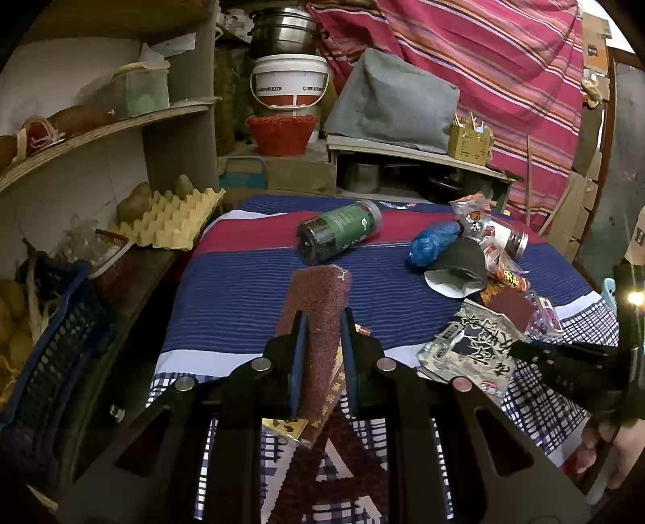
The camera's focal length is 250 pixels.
Q1. How distant is the surface at (249, 180) from the surface at (168, 246)? Report lengths in m. Round it.
A1. 0.33 meters.

Q2. Depth to the surface at (136, 192), please. Report lengths in m. Round it.
A2. 0.54 meters.

Q3. Can you tell me which is farther away, the surface at (249, 180) or the surface at (482, 337)?
A3. The surface at (249, 180).

Q4. What's the depth to the surface at (168, 246)? Report lengths in m. Round it.
A4. 0.48 meters.

Q5. closer to camera: the surface at (259, 368) or the surface at (235, 324)?
A5. The surface at (259, 368).

Q6. I want to know how far the surface at (313, 462) is from the camera. Report lengths in m. Round it.
A6. 0.14 meters.

Q7. Please determine how far apart the surface at (482, 337) and the surface at (259, 368) are. Report lengths in m. Round it.
A7. 0.23 meters.

Q8. how far between the surface at (235, 324) and the surface at (136, 192)
Report lengths in m. Round it.
A8. 0.58 meters.

